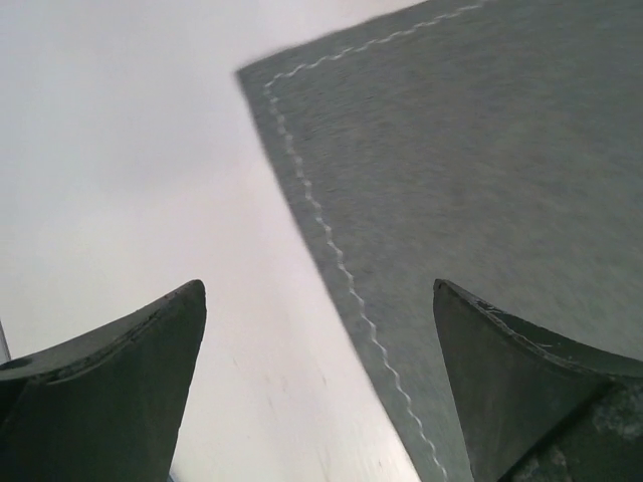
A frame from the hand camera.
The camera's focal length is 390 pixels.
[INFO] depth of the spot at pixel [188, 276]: 34.2 cm
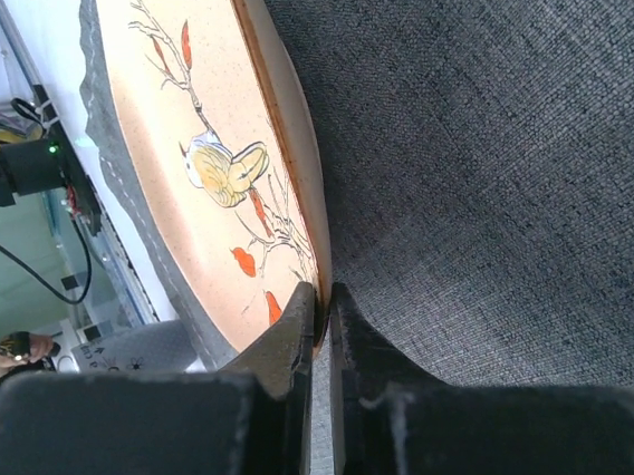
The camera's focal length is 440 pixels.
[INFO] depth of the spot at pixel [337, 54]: 14.5 cm
